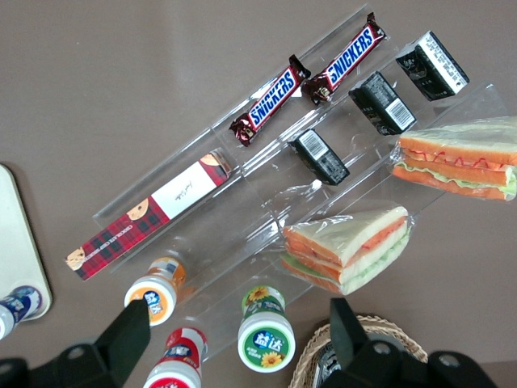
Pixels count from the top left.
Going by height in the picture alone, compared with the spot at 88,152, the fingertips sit lower.
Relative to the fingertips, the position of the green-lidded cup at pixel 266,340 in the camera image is lower.
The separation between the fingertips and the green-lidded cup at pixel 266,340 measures 16.2 centimetres.
